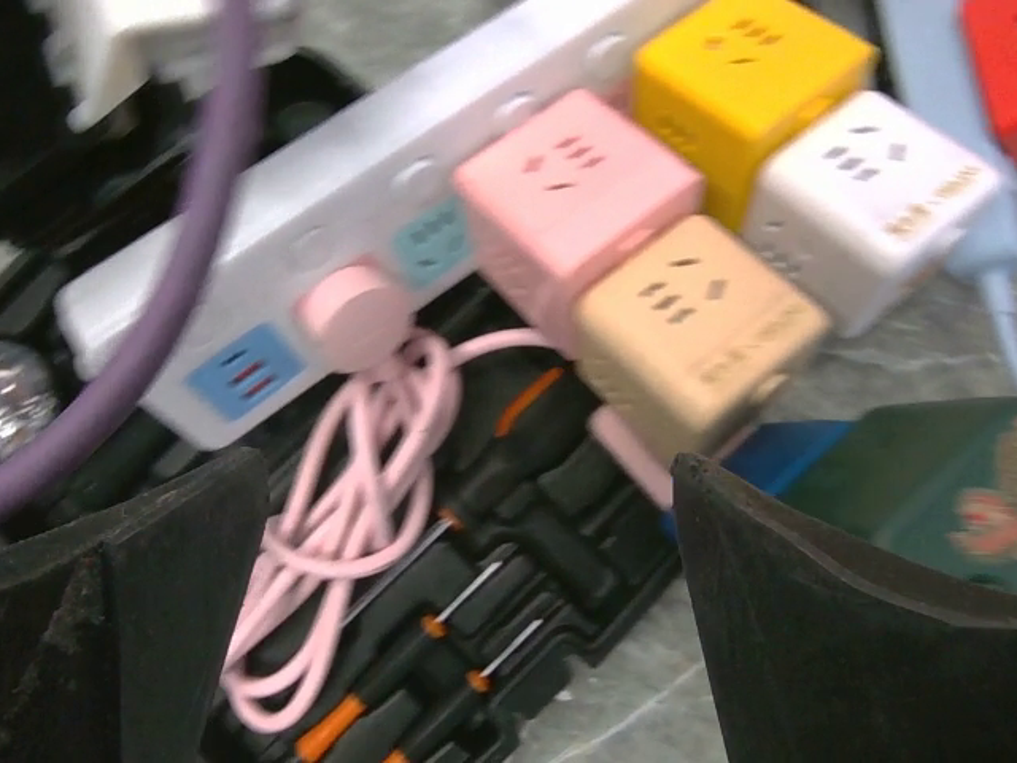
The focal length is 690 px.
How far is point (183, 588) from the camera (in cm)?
10.9
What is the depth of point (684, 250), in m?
0.22
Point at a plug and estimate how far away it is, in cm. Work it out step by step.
Location: (870, 197)
Edge pixels: (800, 137), (936, 271)
Span in the image = √((936 − 800)² + (271 − 137)²) = 191 px
Physical span ≈ 6.6 cm
Distance = focal length × physical span ÷ span in the image = 690 × 6.6 ÷ 191 = 23.8 cm
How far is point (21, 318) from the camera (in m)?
0.31
